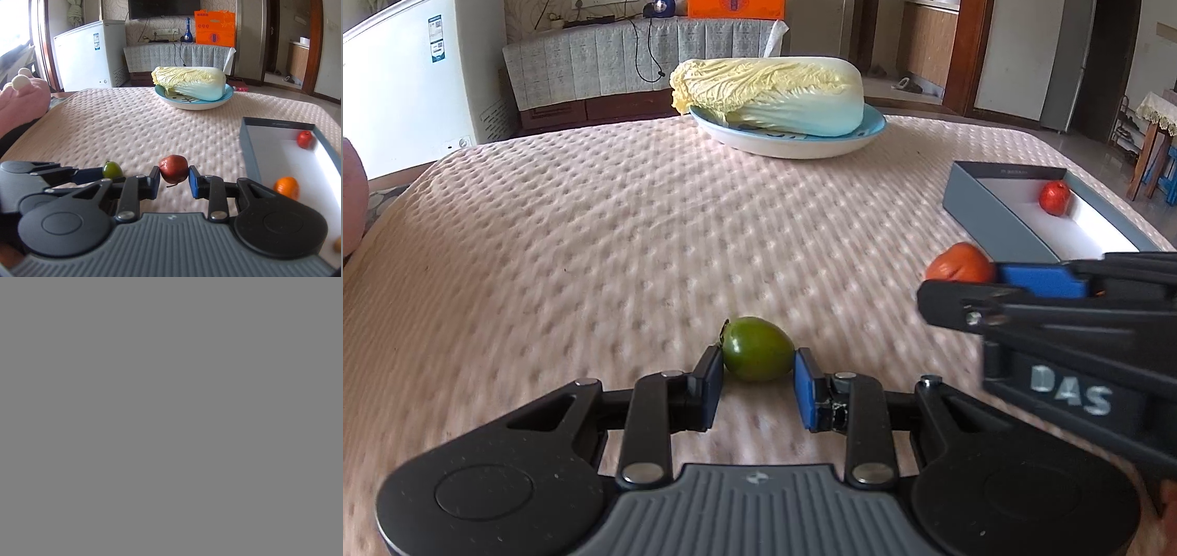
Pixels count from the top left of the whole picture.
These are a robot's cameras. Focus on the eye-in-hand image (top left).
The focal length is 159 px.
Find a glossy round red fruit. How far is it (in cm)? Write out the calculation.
Pixel: (174, 168)
Edges: (168, 155), (180, 182)
Size in the image = √((180 - 168)² + (182 - 155)²) = 30 px
True size ≈ 2.5 cm
Distance = focal length × true size / size in the image = 159 × 2.5 / 30 = 13.2 cm
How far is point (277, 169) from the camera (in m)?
0.199
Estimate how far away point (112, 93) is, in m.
0.464
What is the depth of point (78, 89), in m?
1.728
